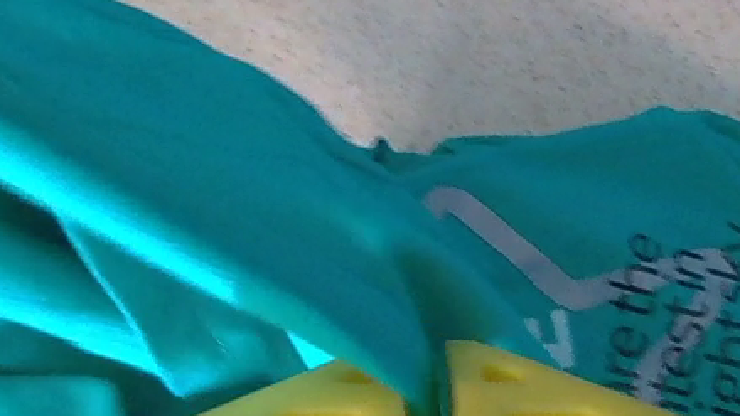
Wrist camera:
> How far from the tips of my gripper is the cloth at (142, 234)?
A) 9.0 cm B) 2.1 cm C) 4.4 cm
C
